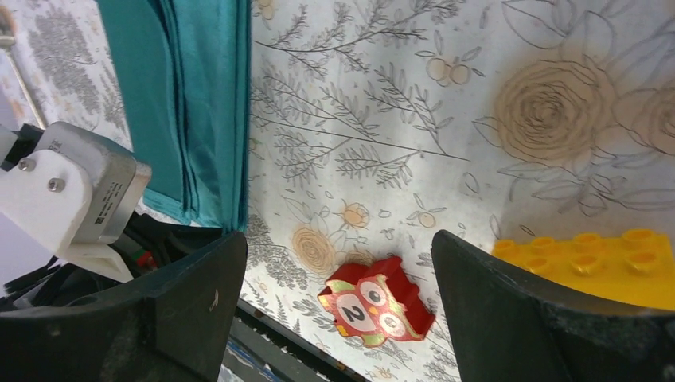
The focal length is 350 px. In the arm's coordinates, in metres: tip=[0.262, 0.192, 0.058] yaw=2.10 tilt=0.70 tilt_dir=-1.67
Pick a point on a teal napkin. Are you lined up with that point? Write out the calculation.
Teal napkin: at (179, 40)
Where the gripper would land, going straight down: (396, 189)
Offset right in the picture ≈ -0.166 m
Offset up in the picture ≈ 0.072 m
Picture right, in the arm's axes = (cos(yaw), sin(yaw)) = (cos(2.10), sin(2.10)) = (-0.505, 0.863)
Picture up, in the arm's axes = (-sin(yaw), cos(yaw)) = (-0.863, -0.505)
Move = offset right * picture right + offset up * picture up = -0.166 * (-0.505, 0.863) + 0.072 * (-0.863, -0.505) = (0.022, -0.180) m
New position = tip + move = (0.262, 0.192) + (0.022, -0.180) = (0.284, 0.012) m
Length of the move = sqrt(0.022^2 + (-0.180)^2) = 0.181 m
Lined up (within 0.02 m)? 0.181 >= 0.02, so no
